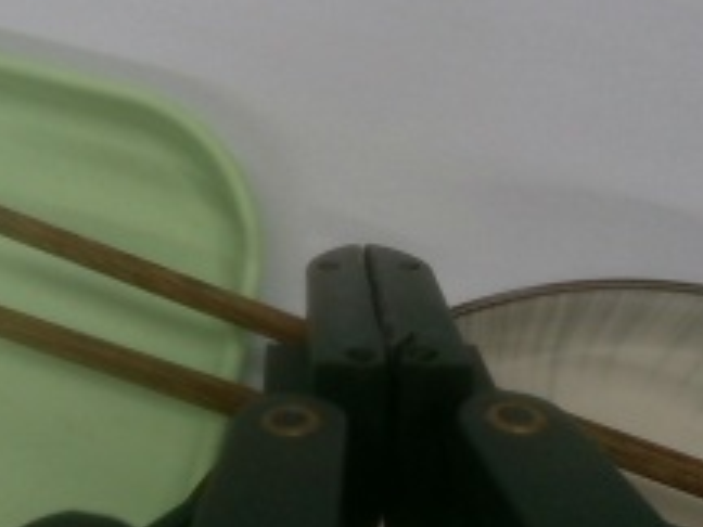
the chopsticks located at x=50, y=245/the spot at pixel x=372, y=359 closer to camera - the spot at pixel x=372, y=359
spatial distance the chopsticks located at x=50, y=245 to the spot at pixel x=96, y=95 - 3 cm
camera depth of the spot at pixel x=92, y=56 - 14 cm
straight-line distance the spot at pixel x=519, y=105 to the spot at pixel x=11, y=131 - 10 cm
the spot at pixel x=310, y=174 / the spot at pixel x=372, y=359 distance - 6 cm
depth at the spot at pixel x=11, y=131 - 14 cm
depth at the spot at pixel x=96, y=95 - 13 cm
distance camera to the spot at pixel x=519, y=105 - 14 cm
